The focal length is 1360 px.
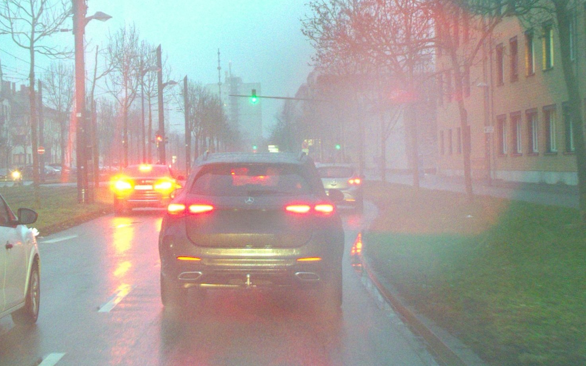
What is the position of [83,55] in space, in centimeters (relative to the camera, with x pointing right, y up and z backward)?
(-591, 356, -3829)

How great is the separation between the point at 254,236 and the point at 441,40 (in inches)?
1012

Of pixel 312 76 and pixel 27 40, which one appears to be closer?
pixel 312 76

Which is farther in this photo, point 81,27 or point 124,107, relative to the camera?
point 81,27

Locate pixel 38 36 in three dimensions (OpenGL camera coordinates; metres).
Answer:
(-7.10, 4.07, -38.00)

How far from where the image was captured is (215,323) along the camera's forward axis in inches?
505

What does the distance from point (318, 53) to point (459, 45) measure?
25462 mm

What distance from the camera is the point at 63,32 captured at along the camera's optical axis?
3805 cm

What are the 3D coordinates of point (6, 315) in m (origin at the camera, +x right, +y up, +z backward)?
(-2.31, -1.06, -10.96)

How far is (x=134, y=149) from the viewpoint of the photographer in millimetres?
12863

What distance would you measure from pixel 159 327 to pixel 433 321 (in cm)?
256

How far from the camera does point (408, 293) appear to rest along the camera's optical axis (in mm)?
15079

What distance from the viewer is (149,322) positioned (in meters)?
12.8

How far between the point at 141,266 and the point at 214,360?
1129 millimetres

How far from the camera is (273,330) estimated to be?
12800 mm

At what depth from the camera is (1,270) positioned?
35.0 ft

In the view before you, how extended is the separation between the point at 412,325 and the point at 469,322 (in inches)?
36.6

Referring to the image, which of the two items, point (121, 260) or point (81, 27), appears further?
point (81, 27)

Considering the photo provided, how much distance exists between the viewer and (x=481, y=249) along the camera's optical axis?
2025 cm

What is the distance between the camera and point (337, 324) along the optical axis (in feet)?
42.3

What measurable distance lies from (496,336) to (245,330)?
272 centimetres
